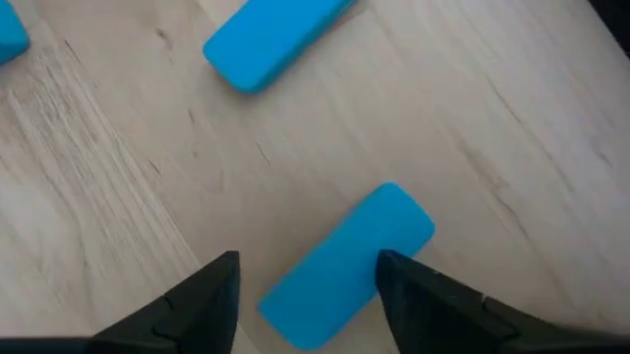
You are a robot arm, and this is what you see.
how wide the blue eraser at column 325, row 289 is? Just about 2.0 cm.
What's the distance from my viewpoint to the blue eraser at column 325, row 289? Roughly 10.3 cm.
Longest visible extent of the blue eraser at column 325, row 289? 5.3 cm.
